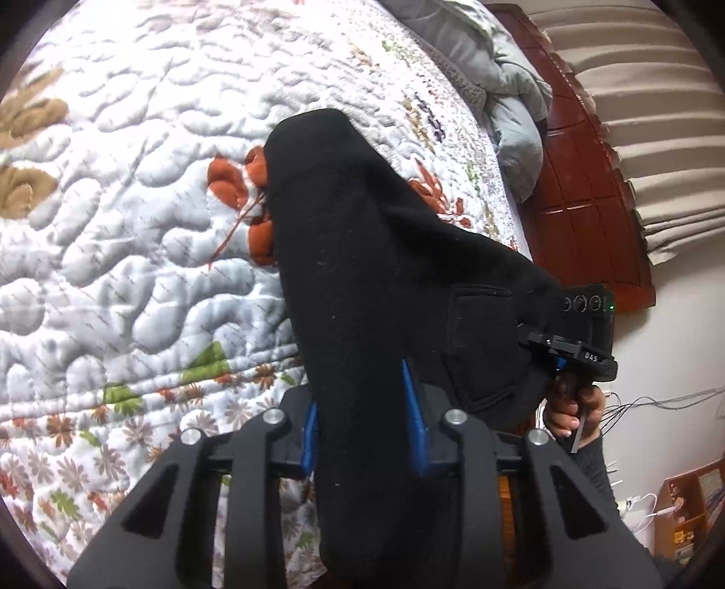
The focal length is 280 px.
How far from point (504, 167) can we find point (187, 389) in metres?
0.897

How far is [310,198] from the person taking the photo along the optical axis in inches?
4.75

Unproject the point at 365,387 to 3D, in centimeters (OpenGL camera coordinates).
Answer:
(0.0, -3.6, -10.9)

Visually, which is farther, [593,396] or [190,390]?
[593,396]

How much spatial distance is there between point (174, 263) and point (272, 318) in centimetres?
5.1

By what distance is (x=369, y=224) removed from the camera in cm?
13.6

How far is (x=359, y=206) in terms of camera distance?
13.3 centimetres

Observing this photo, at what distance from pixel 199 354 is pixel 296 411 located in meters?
0.047

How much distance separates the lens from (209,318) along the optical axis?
102mm

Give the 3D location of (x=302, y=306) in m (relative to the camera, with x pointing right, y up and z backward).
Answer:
(-0.026, -0.003, -0.113)

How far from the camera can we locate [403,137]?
0.253m

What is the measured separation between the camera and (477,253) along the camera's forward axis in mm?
199

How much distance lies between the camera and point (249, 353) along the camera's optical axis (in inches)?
4.48

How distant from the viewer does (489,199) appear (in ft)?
1.719

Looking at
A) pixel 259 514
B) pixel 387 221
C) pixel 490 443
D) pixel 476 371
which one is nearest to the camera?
pixel 259 514

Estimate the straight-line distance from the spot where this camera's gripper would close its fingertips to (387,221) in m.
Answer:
0.081

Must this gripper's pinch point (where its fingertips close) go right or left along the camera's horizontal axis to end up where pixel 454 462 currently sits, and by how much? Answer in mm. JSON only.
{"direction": "right", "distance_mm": 25}

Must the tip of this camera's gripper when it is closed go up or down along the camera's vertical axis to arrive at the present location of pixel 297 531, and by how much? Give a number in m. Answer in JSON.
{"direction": "down", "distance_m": 0.079}

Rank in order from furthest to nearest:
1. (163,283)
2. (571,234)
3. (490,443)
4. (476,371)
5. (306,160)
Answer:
1. (571,234)
2. (476,371)
3. (306,160)
4. (163,283)
5. (490,443)

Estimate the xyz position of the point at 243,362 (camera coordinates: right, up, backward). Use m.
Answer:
(-0.053, -0.028, -0.111)

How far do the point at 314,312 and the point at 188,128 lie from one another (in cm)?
10.9

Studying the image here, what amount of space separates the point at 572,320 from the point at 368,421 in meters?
0.284

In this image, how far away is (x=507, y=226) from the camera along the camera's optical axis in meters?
0.603

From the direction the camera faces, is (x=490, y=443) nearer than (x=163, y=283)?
Yes

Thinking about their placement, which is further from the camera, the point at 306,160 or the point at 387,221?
the point at 387,221

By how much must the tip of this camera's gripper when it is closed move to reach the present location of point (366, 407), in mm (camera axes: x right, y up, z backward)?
(1, -9, 24)

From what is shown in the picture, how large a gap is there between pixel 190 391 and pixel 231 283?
0.050m
